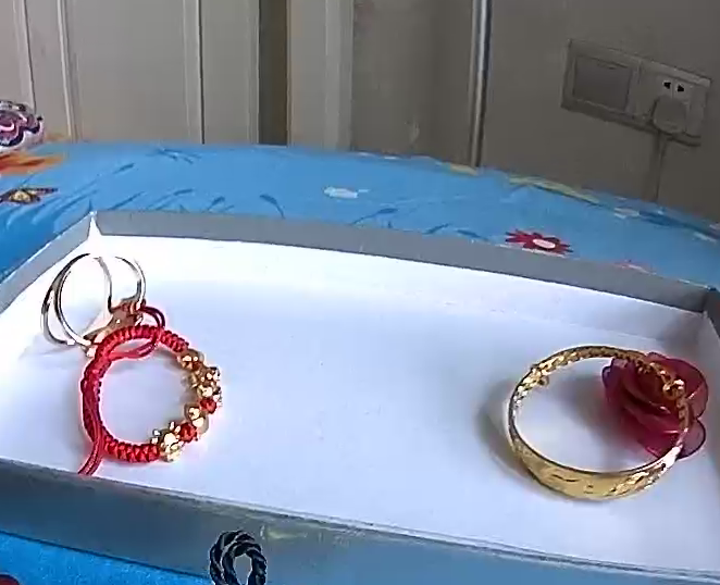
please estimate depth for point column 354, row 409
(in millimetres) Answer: 226 millimetres from the camera.
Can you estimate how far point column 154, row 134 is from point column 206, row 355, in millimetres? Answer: Best guess: 781 millimetres.
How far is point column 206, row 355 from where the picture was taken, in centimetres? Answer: Maybe 24.7 centimetres.
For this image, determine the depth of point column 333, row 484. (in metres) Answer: Maybe 0.193 metres.
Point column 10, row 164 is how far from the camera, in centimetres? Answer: 47.5 centimetres from the camera.
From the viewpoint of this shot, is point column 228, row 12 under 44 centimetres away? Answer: no
